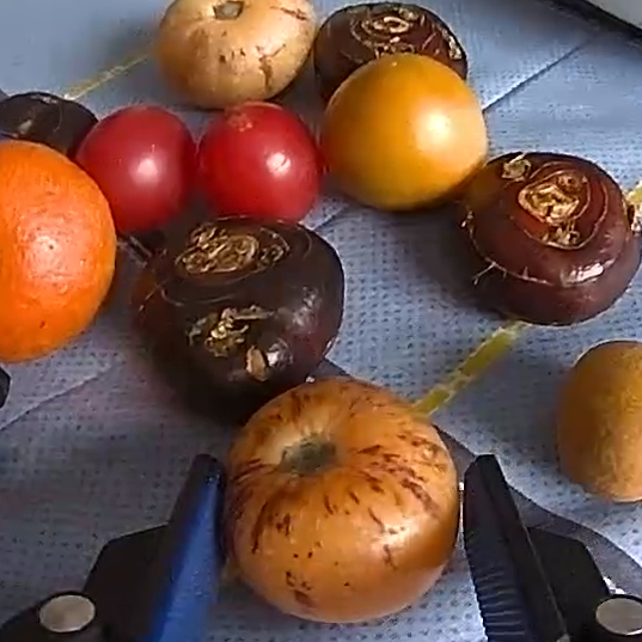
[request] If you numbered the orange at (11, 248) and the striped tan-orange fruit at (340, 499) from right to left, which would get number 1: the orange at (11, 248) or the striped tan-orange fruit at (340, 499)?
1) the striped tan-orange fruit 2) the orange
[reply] 1
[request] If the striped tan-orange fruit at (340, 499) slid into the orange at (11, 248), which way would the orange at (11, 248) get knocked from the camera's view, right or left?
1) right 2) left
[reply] 2
